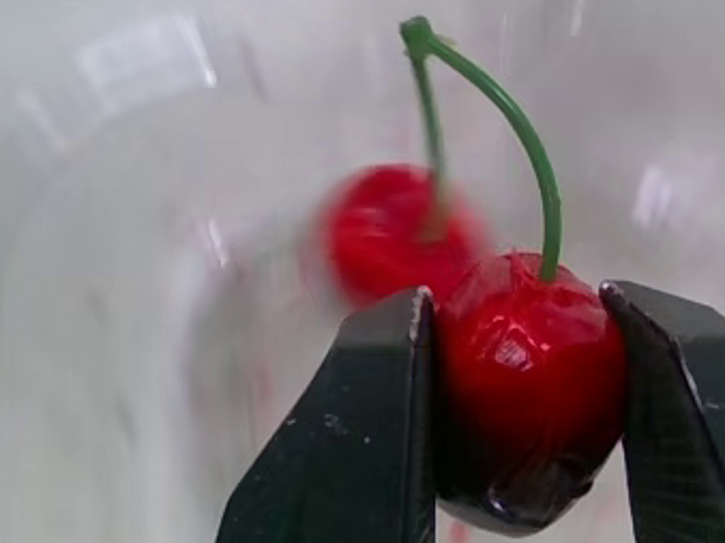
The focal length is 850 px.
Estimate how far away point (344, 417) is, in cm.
6.9
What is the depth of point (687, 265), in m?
0.207
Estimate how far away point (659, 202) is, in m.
0.209
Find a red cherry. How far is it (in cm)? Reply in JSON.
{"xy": [533, 350], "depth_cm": 8.3}
